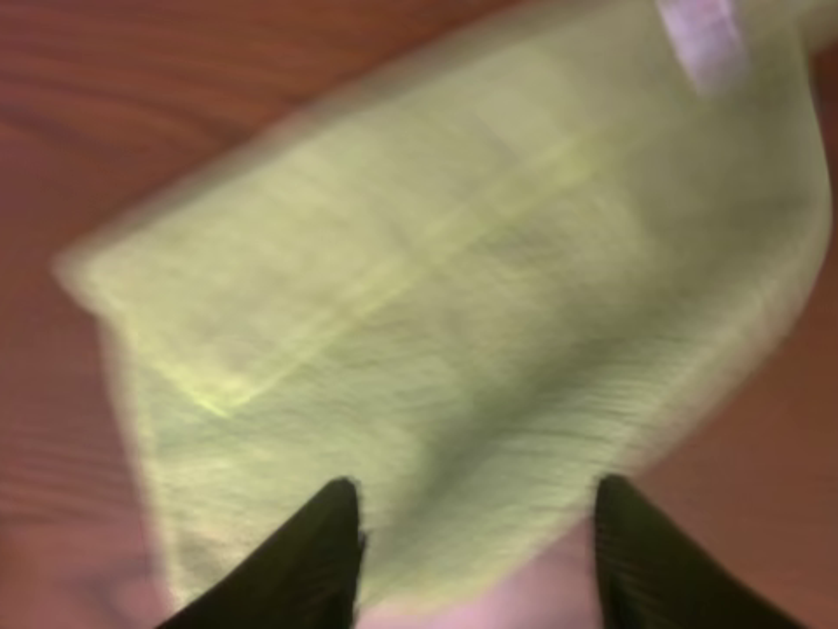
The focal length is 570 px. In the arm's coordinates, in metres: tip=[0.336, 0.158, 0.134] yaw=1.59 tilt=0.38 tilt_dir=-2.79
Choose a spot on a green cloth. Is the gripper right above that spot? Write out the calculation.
Green cloth: pixel (440, 306)
Where the gripper would land: (515, 372)
Offset right in the image: about -0.031 m
Offset up in the image: about 0.028 m
Image right, in the arm's axes = (cos(yaw), sin(yaw)) = (cos(1.59), sin(1.59)) = (-0.019, 1.000)
Image up, in the arm's axes = (-sin(yaw), cos(yaw)) = (-1.000, -0.019)
Move = offset right * image right + offset up * image up = -0.031 * (-0.019, 1.000) + 0.028 * (-1.000, -0.019) = (-0.027, -0.032) m
New position = tip + move = (0.336, 0.158) + (-0.027, -0.032) = (0.309, 0.126) m
Length of the move = sqrt((-0.027)^2 + (-0.032)^2) = 0.042 m
Lined up (within 0.02 m)? 0.042 >= 0.02, so no
